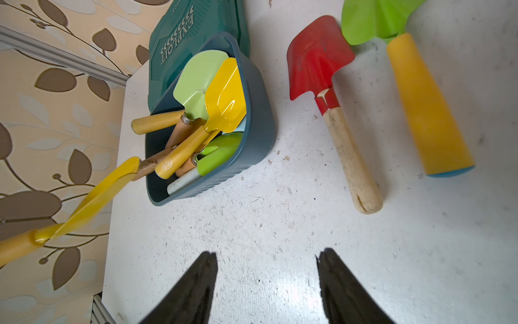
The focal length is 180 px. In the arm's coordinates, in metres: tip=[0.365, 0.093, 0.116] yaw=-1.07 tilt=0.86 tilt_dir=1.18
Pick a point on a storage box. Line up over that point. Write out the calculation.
Storage box: at (252, 134)
Where the gripper would land: (329, 228)
Error right in the picture ≈ -0.055 m
Error up in the picture ≈ 0.086 m
Picture right, in the arm's axes = (cos(yaw), sin(yaw)) = (cos(-1.07), sin(-1.07)) = (0.480, -0.877)
Picture up, in the arm's axes = (-sin(yaw), cos(yaw)) = (0.877, 0.480)
Move = error right × picture right + error up × picture up = -0.055 × (0.480, -0.877) + 0.086 × (0.877, 0.480) = (0.049, 0.090) m
Target = tip + move = (0.365, 0.093) + (0.049, 0.090) = (0.414, 0.183) m
Distance to move = √(0.049² + 0.090²) = 0.102 m
Lined up to begin with (within 0.02 m)? 0.102 ≥ 0.02, so no
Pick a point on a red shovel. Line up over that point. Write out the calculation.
Red shovel: at (316, 56)
Where the gripper would land: (329, 228)
Error right in the picture ≈ 0.005 m (as if seen from straight overhead; perspective puts the point's pixel left of the landing spot)
Error up in the picture ≈ 0.158 m
Picture right, in the arm's axes = (cos(yaw), sin(yaw)) = (cos(-1.07), sin(-1.07)) = (0.480, -0.877)
Picture up, in the arm's axes = (-sin(yaw), cos(yaw)) = (0.877, 0.480)
Move = error right × picture right + error up × picture up = 0.005 × (0.480, -0.877) + 0.158 × (0.877, 0.480) = (0.141, 0.071) m
Target = tip + move = (0.365, 0.093) + (0.141, 0.071) = (0.506, 0.164) m
Distance to move = √(0.141² + 0.071²) = 0.158 m
Lined up to begin with (within 0.02 m)? 0.158 ≥ 0.02, so no
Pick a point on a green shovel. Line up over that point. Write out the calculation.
Green shovel: at (373, 22)
Where the gripper would land: (329, 228)
Error right in the picture ≈ 0.054 m
Error up in the picture ≈ 0.170 m
Picture right, in the arm's axes = (cos(yaw), sin(yaw)) = (cos(-1.07), sin(-1.07)) = (0.480, -0.877)
Picture up, in the arm's axes = (-sin(yaw), cos(yaw)) = (0.877, 0.480)
Move = error right × picture right + error up × picture up = 0.054 × (0.480, -0.877) + 0.170 × (0.877, 0.480) = (0.175, 0.034) m
Target = tip + move = (0.365, 0.093) + (0.175, 0.034) = (0.540, 0.127) m
Distance to move = √(0.175² + 0.034²) = 0.178 m
Lined up to begin with (within 0.02 m)? 0.178 ≥ 0.02, so no
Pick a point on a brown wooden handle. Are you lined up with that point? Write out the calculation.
Brown wooden handle: at (152, 164)
Where the gripper would land: (329, 228)
Error right in the picture ≈ -0.244 m
Error up in the picture ≈ 0.070 m
Picture right, in the arm's axes = (cos(yaw), sin(yaw)) = (cos(-1.07), sin(-1.07)) = (0.480, -0.877)
Picture up, in the arm's axes = (-sin(yaw), cos(yaw)) = (0.877, 0.480)
Move = error right × picture right + error up × picture up = -0.244 × (0.480, -0.877) + 0.070 × (0.877, 0.480) = (-0.056, 0.248) m
Target = tip + move = (0.365, 0.093) + (-0.056, 0.248) = (0.309, 0.341) m
Distance to move = √((-0.056)² + 0.248²) = 0.254 m
Lined up (within 0.02 m)? 0.254 ≥ 0.02, so no
